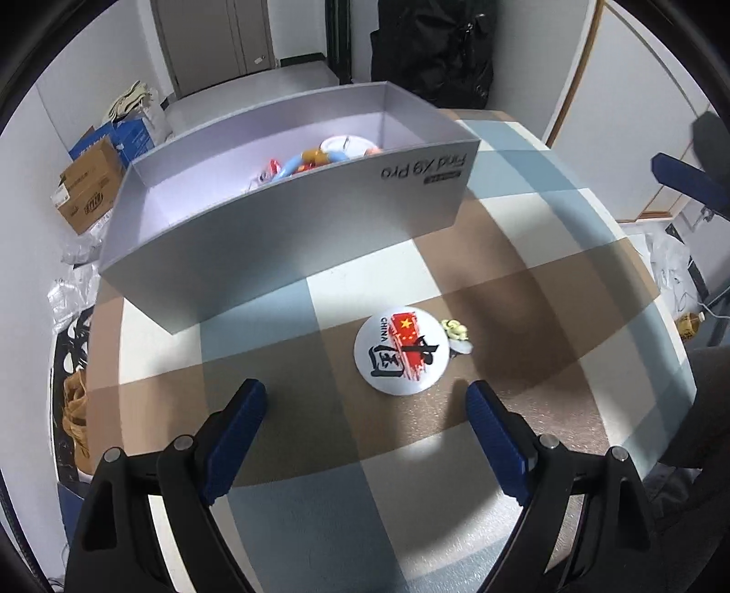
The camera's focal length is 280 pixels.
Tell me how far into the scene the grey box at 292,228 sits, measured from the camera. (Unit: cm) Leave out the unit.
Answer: 11.2
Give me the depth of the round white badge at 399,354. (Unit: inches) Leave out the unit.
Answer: 4.8
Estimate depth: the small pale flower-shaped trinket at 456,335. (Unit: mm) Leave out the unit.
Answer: 123
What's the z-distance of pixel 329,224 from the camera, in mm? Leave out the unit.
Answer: 119
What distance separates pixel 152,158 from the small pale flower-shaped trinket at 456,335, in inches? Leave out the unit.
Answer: 8.0
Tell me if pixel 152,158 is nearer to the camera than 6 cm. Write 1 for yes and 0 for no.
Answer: 0
